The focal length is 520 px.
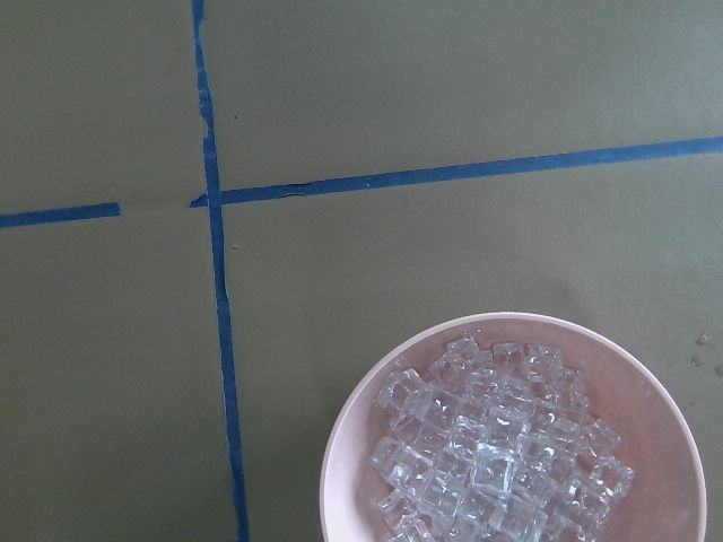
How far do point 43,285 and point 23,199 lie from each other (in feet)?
0.222

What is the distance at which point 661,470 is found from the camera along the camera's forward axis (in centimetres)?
29.6

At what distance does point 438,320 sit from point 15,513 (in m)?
0.355

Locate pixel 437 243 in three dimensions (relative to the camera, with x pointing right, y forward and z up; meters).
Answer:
(0.054, 0.378, 0.019)

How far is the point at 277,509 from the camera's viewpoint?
0.384m

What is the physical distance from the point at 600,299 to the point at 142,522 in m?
0.374

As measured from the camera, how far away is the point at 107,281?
0.393m

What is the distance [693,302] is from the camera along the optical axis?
1.202 feet

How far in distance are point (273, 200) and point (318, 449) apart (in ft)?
0.611

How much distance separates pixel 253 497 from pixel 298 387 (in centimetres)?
8.8

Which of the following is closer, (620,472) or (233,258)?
(620,472)

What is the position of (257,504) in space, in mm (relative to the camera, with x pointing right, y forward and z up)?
(-78, 385, -173)

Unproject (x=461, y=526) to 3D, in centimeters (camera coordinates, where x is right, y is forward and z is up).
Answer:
(6.2, 32.6, -16.1)

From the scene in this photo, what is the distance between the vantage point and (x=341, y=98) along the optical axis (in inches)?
15.06

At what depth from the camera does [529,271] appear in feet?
1.226

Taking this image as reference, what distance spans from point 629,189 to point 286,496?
33.2 centimetres

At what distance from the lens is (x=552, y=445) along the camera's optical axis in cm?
32.8

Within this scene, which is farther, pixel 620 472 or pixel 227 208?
pixel 227 208

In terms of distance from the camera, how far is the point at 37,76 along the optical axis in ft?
1.304

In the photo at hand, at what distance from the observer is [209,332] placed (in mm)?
388
